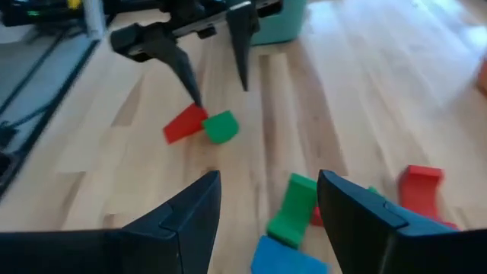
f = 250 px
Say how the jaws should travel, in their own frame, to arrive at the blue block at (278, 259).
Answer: Move 1.5 centimetres to the right, 11.5 centimetres down and 6.4 centimetres forward.
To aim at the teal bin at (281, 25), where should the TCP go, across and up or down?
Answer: 4.2 centimetres to the right and 8.5 centimetres up should do it.
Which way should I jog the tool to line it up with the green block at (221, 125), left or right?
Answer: For the green block at (221, 125), it's left.
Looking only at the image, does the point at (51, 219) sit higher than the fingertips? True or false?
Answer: False.
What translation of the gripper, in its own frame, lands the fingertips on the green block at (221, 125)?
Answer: The fingertips will meet the green block at (221, 125) after a gripper-frame move of 4.4 centimetres to the left, 3.6 centimetres down and 19.2 centimetres forward.
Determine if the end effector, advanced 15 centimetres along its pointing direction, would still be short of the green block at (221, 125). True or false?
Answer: true
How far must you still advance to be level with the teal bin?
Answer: 33.7 centimetres from the fingertips.
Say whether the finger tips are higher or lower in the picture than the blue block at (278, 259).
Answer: In the picture, the finger tips appear higher than the blue block at (278, 259).
